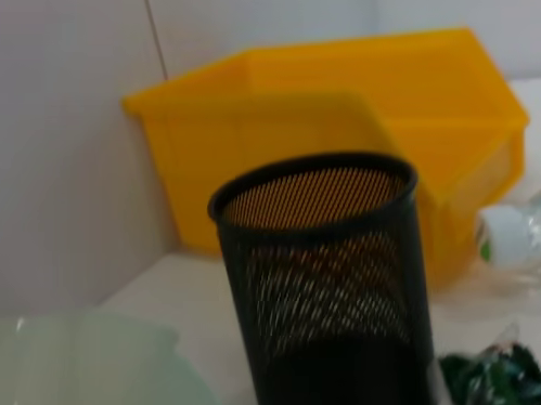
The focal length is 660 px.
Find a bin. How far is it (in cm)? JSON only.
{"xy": [339, 107], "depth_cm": 33.4}
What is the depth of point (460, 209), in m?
0.349
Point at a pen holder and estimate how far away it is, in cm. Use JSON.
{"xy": [327, 301], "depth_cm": 24.8}
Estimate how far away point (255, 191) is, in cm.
29.4
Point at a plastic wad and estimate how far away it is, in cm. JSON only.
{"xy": [498, 392], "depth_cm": 24.8}
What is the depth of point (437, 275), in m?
0.377
